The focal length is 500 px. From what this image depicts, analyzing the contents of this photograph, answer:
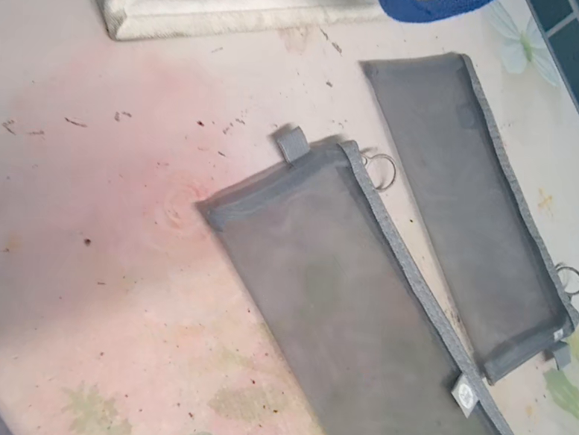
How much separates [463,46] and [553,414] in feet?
0.96

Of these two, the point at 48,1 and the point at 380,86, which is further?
the point at 380,86

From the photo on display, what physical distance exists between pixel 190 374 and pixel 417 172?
219 mm

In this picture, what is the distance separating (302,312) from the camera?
28.8cm

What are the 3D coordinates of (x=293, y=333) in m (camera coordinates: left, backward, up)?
(-0.001, -0.281, -0.063)

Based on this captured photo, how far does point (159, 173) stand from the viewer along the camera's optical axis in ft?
0.88

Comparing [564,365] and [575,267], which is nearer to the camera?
[564,365]

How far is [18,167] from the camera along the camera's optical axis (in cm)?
23.4

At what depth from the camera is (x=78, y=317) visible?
0.23m

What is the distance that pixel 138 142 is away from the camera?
0.883 ft

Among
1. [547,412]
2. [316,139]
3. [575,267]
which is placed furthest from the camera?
[575,267]

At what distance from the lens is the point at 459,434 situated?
32.1cm

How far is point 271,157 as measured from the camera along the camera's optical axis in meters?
0.31

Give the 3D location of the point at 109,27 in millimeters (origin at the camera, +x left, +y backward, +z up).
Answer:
(99, -277, 95)

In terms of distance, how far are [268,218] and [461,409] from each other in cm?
17.5

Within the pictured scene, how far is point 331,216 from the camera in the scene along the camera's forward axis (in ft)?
1.05

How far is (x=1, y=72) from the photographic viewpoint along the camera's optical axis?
0.799 ft

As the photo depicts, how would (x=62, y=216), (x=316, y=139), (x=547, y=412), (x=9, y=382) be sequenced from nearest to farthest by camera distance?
(x=9, y=382) < (x=62, y=216) < (x=316, y=139) < (x=547, y=412)

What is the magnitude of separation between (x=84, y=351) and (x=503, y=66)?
429 millimetres

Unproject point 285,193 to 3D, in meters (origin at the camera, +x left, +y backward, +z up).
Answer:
(0.004, -0.305, 0.012)

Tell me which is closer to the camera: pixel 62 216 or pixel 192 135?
pixel 62 216

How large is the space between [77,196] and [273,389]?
0.14 m
